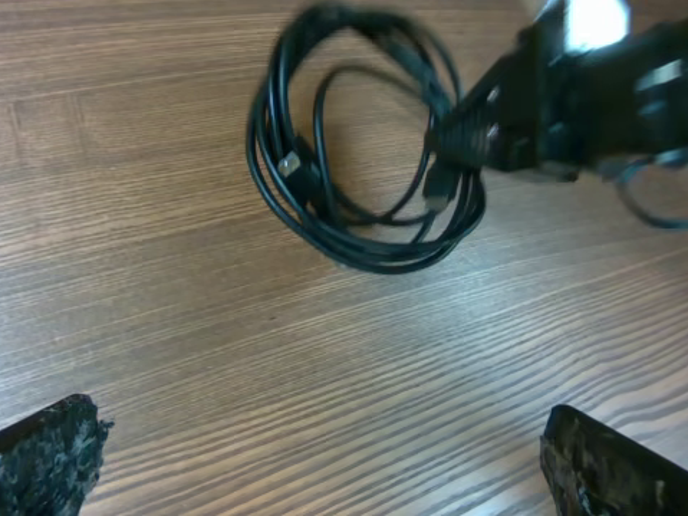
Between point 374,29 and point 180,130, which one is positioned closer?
point 374,29

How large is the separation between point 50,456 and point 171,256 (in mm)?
229

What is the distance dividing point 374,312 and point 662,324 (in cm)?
30.2

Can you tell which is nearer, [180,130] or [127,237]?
[127,237]

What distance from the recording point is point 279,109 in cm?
25.1

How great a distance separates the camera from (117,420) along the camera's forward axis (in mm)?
265

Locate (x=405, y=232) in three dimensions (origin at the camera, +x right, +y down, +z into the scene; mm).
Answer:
(47, -20, 363)

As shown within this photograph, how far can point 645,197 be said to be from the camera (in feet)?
1.550

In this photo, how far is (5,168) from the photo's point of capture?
26.8 cm

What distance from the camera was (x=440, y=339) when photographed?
1.165 feet

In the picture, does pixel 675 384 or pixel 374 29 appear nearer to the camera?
pixel 374 29

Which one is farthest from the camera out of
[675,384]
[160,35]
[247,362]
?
[675,384]

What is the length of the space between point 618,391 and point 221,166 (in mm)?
382

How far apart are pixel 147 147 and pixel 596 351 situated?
397 millimetres

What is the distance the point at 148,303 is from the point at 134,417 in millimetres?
67

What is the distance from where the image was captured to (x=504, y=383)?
0.369 m

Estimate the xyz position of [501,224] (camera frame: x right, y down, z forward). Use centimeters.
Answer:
(13.3, -2.8, 39.8)

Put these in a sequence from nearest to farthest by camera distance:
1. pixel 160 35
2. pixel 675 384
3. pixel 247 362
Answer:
1. pixel 247 362
2. pixel 160 35
3. pixel 675 384

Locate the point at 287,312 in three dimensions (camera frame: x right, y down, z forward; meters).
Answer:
(-0.038, 0.037, 0.315)

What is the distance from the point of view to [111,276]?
0.279 metres

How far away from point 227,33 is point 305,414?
10.92 inches

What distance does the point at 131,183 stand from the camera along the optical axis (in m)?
0.294

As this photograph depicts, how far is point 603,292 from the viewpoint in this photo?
42.8 cm
